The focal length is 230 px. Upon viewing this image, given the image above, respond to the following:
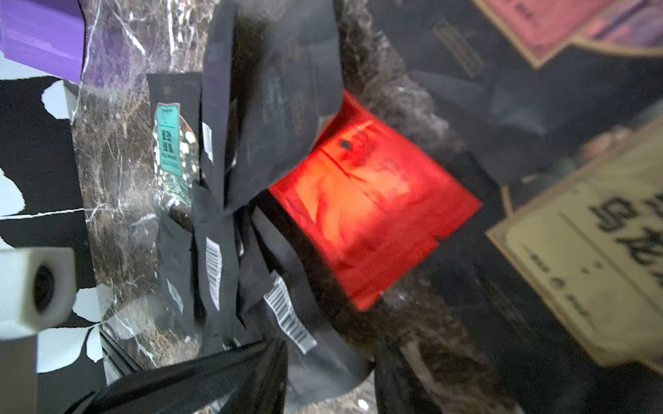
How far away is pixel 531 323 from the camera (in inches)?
2.63

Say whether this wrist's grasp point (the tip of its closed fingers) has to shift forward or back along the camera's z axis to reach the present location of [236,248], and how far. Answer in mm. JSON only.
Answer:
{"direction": "forward", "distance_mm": 29}

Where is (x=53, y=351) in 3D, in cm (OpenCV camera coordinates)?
(-47.7, 22.6, 40.2)

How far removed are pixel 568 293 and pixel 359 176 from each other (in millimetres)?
64

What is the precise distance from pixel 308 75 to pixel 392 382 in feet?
0.317

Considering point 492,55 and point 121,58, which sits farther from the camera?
point 121,58

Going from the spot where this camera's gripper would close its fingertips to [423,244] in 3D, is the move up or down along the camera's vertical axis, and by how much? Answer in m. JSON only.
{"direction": "up", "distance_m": 0.041}

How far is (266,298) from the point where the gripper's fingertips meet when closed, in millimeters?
38

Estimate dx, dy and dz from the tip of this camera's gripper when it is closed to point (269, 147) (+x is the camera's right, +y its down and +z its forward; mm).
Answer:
(-25, -76, 2)

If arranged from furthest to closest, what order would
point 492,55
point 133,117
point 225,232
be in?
1. point 133,117
2. point 225,232
3. point 492,55

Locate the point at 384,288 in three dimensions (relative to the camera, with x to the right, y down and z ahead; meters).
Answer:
(0.019, 0.024, 0.080)

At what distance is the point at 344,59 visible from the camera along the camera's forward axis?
9.1cm

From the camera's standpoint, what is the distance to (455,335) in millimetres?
79

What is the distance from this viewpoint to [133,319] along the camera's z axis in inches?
12.23

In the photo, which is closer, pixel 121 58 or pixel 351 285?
pixel 351 285

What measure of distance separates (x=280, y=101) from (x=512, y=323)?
106mm

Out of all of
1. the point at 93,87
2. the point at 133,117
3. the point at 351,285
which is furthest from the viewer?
the point at 93,87

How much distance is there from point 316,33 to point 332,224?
0.063 m

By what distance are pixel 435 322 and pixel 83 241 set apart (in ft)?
2.024

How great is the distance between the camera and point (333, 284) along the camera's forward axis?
107 millimetres

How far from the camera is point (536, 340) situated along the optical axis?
0.066 m

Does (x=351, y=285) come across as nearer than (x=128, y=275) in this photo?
Yes

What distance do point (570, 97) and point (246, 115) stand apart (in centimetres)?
10.9

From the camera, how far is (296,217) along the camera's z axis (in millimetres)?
93

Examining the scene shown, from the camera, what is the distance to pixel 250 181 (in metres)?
0.106

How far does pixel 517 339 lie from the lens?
69 mm

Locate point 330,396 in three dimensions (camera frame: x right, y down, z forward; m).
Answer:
(0.001, 0.079, 0.106)
